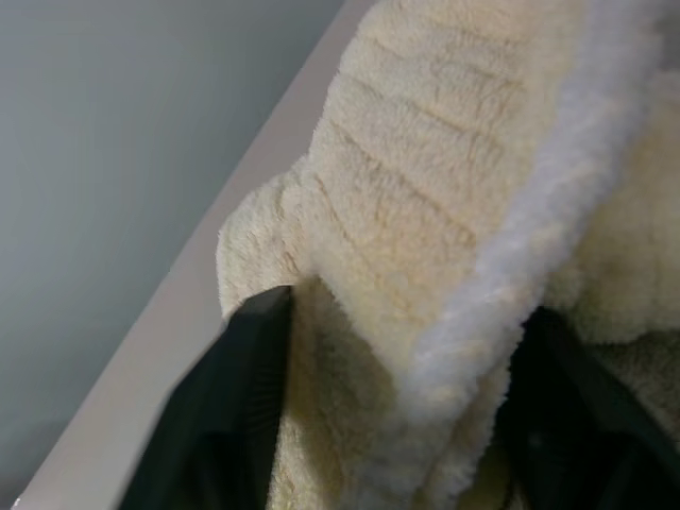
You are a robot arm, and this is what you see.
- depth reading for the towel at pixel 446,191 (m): 0.07
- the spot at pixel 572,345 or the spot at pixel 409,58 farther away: spot at pixel 409,58
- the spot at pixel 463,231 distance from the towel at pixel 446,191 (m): 0.01
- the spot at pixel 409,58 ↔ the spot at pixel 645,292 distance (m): 0.07
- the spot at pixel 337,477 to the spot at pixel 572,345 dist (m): 0.05
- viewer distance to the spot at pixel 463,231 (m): 0.07
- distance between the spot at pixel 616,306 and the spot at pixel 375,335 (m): 0.04
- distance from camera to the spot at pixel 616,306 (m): 0.07
